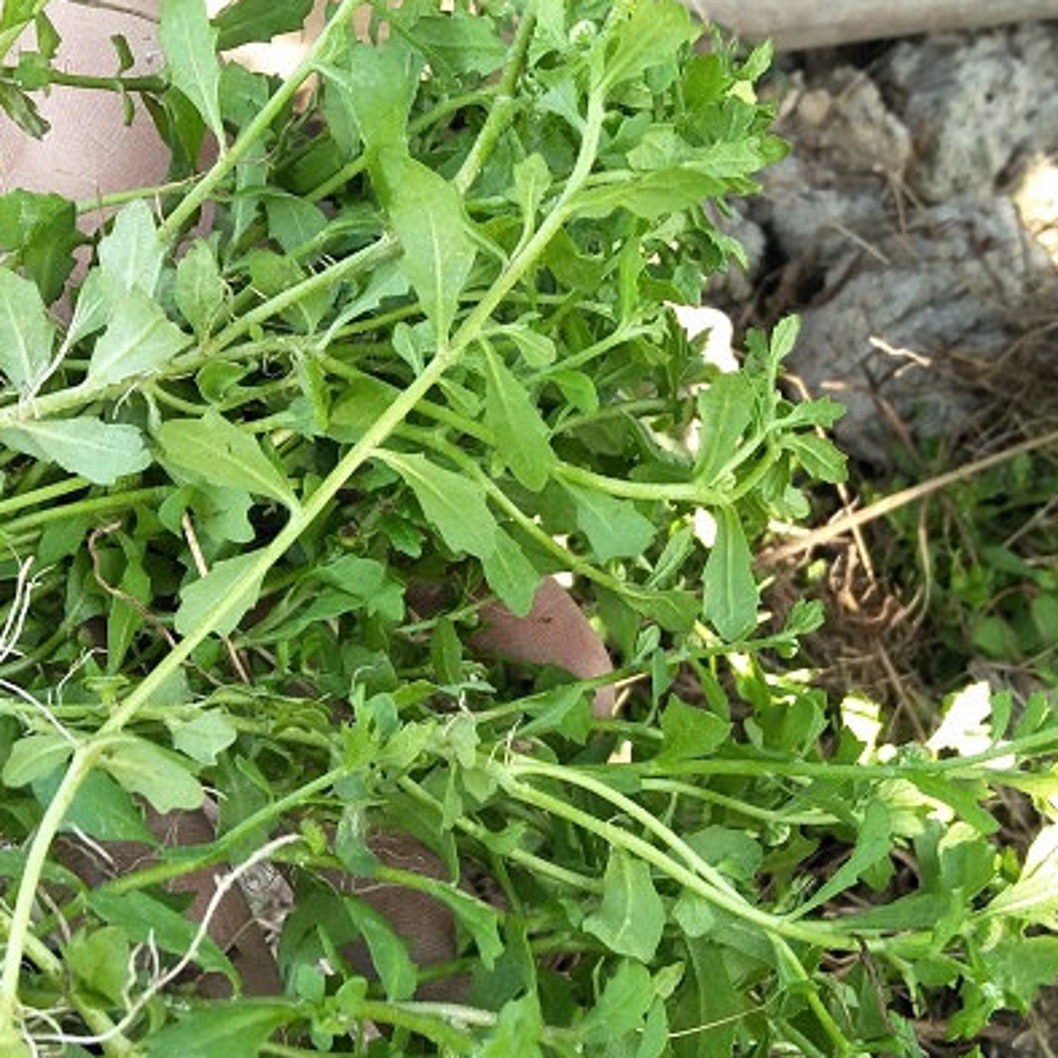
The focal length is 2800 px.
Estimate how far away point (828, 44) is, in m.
0.801
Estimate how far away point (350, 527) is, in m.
0.519
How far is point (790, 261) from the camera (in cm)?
77.3
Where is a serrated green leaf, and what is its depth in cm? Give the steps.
Position in the image: (428, 234)
Endpoints: (404, 154), (452, 323)
Apparent size = √((452 − 404)² + (323 − 154)²) = 176 px
True size ≈ 2.9 cm
Distance = focal length × true size / apparent size = 2800 × 2.9 / 176 = 46.1 cm
